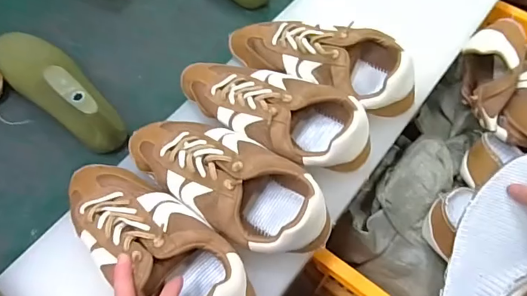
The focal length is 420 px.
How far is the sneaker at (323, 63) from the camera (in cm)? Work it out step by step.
Opposite edges: (233, 31), (414, 100)
Real size parallel to the image plane ≈ 24.8 cm
Apparent size = √((414 - 233)² + (100 - 31)²) = 194 px
Distance = focal length × real size / apparent size = 420 × 24.8 / 194 = 53.7 cm
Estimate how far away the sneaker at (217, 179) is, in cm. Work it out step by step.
Opposite edges: (130, 136), (326, 240)
Real size parallel to the image plane ≈ 23.8 cm
Apparent size = √((326 - 130)² + (240 - 136)²) = 222 px
Distance = focal length × real size / apparent size = 420 × 23.8 / 222 = 45.0 cm
